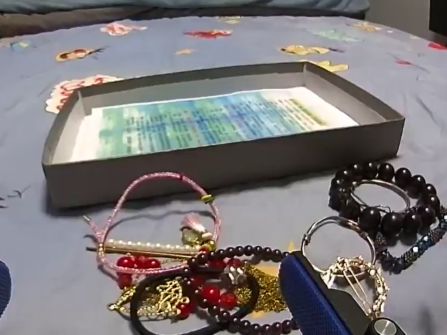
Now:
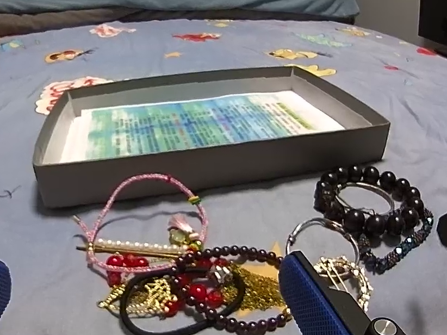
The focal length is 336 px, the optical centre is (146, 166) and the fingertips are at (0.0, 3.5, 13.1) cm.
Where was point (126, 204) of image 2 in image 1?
[137, 203]
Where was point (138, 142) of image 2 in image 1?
[149, 140]
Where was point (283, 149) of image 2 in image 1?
[297, 146]
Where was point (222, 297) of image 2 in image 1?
[236, 298]
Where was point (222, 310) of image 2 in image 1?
[235, 313]
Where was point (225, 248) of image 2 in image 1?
[239, 248]
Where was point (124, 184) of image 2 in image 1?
[136, 182]
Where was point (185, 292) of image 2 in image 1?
[197, 294]
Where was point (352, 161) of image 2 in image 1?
[367, 157]
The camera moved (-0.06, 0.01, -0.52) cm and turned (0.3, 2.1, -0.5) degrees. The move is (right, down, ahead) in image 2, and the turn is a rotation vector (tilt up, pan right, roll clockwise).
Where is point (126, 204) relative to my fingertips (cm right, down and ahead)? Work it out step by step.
Same point in image 1: (137, 203)
Lens distortion: small
Corrected for the turn = (137, 203) rotated by (-0.3, -2.1, 0.5) degrees = (124, 205)
Parallax in x = 124 - 126 = -2 px, too small to triangulate
Depth: about 23.3 cm
Right of the camera = (x - centre x) * depth / focal length = (126 - 146) * 23.3 / 336 = -1.4 cm
Down from the camera = (y - centre y) * depth / focal length = (204 - 166) * 23.3 / 336 = 2.6 cm
Offset = (right, down, depth) - fingertips = (-1.4, 2.6, 23.3) - (0.0, 3.5, 13.1) = (-1.4, -0.9, 10.2) cm
Between the fingers? no
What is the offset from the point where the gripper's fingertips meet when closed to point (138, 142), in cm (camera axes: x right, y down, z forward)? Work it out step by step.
Same point in image 1: (149, 140)
Lens distortion: small
Corrected for the turn = (149, 140) rotated by (-0.3, -2.1, 0.5) degrees = (137, 142)
Parallax in x = 137 - 138 = -1 px, too small to triangulate
Depth: about 31.6 cm
Right of the camera = (x - centre x) * depth / focal length = (138 - 146) * 31.6 / 336 = -0.8 cm
Down from the camera = (y - centre y) * depth / focal length = (142 - 166) * 31.6 / 336 = -2.3 cm
Offset = (right, down, depth) - fingertips = (-0.8, -2.3, 31.6) - (0.0, 3.5, 13.1) = (-0.8, -5.8, 18.5) cm
Between the fingers? no
